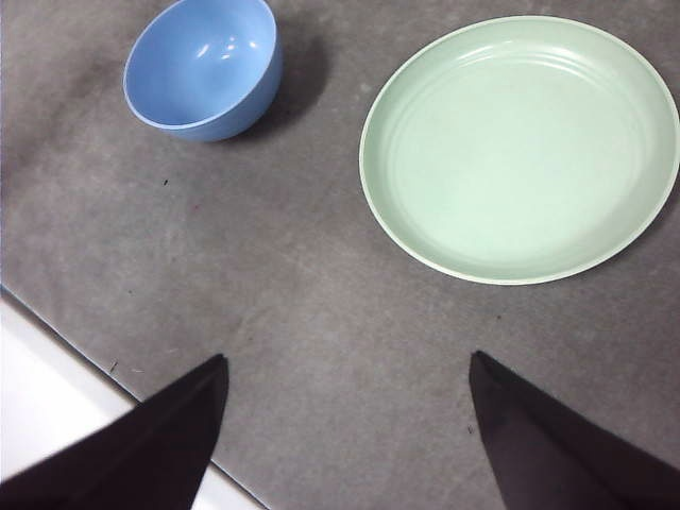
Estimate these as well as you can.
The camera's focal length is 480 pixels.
> From the wrist camera view, how far is the green plate at pixel (521, 149) from the fingertips?
1) 43.1 centimetres
2) 16.3 centimetres
3) 26.5 centimetres
4) 10.0 centimetres
3
> need to line up on the blue bowl at pixel (202, 79), how much each way
1) left: 13.2 centimetres, up: 6.2 centimetres
2) left: 13.2 centimetres, down: 6.2 centimetres
3) right: 13.2 centimetres, up: 6.2 centimetres
4) right: 13.2 centimetres, down: 6.2 centimetres
1
> The blue bowl at pixel (202, 79): still ahead of the fingertips after they advance 20 centimetres in the direction they face?
1) No
2) Yes
2
